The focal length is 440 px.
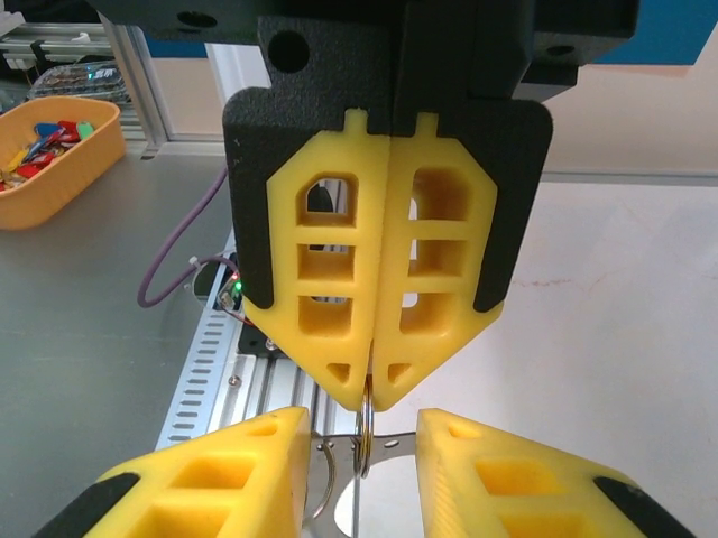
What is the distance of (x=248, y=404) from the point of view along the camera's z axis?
1.307 feet

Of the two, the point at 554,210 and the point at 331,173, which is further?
the point at 554,210

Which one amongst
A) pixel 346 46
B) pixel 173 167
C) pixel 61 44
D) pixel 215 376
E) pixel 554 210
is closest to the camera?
pixel 346 46

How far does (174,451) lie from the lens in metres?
0.070

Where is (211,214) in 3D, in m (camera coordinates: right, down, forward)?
(-0.191, -0.071, 0.578)

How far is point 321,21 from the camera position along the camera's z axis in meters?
0.064

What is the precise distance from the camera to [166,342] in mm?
443

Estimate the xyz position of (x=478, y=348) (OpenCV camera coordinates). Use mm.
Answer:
(121, 79, 439)

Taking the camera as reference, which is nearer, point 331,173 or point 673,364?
point 331,173

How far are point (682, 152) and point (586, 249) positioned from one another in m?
0.345

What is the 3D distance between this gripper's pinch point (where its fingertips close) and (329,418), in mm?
314

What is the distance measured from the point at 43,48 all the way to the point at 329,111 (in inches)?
46.78

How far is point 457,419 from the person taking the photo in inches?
3.28

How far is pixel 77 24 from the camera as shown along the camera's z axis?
102.7 cm

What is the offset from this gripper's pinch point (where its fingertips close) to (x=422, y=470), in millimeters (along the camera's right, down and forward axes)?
(12, 7, -6)

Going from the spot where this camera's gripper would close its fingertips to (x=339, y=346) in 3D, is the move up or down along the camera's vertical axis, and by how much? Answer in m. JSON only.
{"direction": "up", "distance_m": 0.018}

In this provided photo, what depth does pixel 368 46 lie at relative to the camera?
65 millimetres

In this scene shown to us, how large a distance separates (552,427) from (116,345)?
42.0 centimetres

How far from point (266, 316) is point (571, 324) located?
450 mm

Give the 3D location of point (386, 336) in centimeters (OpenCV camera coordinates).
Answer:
(0.6, 1.3, 8.7)

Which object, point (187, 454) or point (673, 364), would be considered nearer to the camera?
point (187, 454)

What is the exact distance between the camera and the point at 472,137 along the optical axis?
70mm

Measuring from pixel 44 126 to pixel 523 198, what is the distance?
32.00 inches

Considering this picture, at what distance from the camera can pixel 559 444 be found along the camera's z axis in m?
0.371

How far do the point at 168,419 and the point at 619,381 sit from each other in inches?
16.39

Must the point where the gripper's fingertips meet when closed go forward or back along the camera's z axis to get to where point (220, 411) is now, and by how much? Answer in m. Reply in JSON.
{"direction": "forward", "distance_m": 0.299}

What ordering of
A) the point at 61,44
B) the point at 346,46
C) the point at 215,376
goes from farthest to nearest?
the point at 61,44 > the point at 215,376 > the point at 346,46
